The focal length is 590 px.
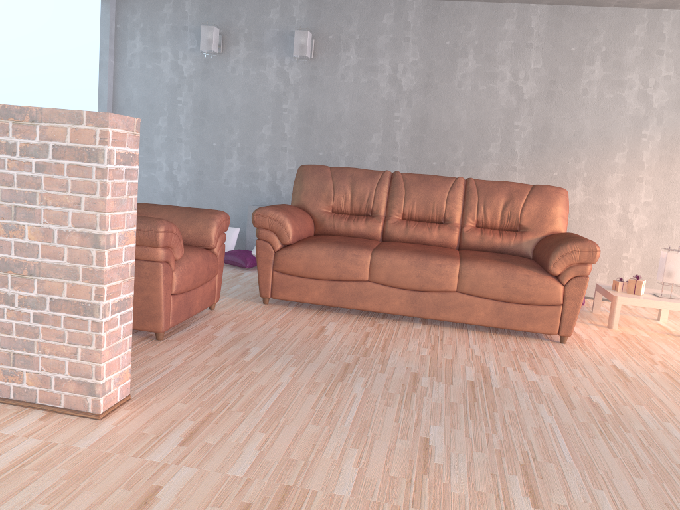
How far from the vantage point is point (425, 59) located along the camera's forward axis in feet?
17.1

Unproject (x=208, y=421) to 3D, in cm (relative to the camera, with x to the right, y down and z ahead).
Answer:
(-48, 60, 213)

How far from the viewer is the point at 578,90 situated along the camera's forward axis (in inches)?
198

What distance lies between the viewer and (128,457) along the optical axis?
1827 millimetres

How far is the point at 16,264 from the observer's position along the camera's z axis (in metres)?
2.05

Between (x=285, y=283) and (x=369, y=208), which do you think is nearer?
(x=285, y=283)

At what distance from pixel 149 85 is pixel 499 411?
15.4ft

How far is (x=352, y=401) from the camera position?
2433 millimetres

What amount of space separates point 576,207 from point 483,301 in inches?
79.2

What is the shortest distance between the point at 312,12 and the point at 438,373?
3.79 meters

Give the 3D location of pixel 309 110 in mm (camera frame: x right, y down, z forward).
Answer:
(-286, -1340, 5464)

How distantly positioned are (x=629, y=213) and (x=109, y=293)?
4.51m

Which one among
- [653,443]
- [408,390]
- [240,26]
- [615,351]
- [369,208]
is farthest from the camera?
[240,26]

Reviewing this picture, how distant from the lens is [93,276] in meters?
2.00

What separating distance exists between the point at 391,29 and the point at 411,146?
1.04 meters

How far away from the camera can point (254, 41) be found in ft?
18.0

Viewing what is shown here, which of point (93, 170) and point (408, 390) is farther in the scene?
point (408, 390)

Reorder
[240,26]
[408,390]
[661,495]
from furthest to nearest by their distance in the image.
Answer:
[240,26] → [408,390] → [661,495]

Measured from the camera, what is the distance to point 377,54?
5289 mm

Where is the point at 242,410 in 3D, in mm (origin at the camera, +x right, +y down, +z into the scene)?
(-372, 593, 2253)

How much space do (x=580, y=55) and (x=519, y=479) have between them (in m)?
4.17

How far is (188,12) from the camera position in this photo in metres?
5.55

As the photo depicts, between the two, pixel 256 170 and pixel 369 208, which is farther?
pixel 256 170
